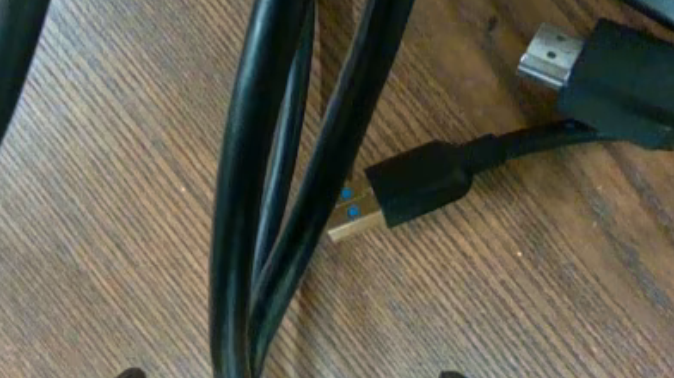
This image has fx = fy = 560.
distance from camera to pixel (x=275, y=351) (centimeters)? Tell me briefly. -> Its depth is about 14.4 cm.
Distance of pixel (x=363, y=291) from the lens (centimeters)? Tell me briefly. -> About 14.1 cm.
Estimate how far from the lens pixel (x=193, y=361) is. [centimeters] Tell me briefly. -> Maybe 14.7 cm.
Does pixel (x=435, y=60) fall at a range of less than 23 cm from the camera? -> yes
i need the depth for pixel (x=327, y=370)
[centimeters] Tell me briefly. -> I'd estimate 14.4 cm.
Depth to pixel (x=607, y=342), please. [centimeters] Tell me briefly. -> It's roughly 13.6 cm from the lens.
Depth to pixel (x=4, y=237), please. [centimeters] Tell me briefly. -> That's 14.9 cm.
